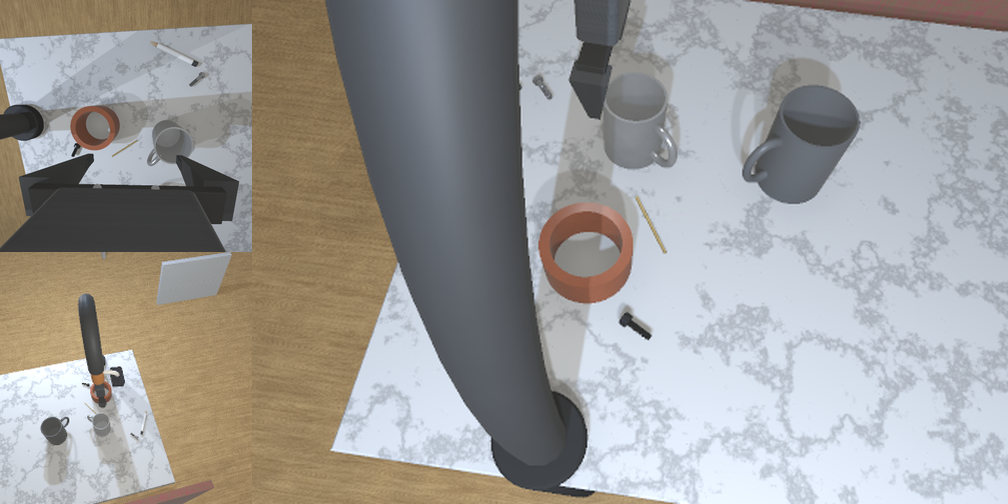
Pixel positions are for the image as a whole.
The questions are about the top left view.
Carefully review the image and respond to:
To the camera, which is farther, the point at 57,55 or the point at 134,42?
the point at 57,55

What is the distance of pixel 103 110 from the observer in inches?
10.81

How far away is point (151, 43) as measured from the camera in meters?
0.27

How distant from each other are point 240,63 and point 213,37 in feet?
0.28

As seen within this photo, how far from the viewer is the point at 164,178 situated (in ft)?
1.09

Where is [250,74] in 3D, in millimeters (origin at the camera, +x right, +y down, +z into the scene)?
(281, -117, 251)

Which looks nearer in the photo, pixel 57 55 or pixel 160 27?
pixel 57 55

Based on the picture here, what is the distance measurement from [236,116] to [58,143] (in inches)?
17.97

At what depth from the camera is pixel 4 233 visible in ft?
5.14

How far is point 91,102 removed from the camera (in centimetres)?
32.5

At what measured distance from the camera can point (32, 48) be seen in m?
0.33

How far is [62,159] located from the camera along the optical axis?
37.0 centimetres

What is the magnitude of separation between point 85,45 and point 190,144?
0.31 m

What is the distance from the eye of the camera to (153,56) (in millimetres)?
281

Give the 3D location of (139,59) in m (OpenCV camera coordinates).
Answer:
(0.033, -0.153, 0.287)

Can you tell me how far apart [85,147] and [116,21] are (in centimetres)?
107.2

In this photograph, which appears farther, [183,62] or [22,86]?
[22,86]
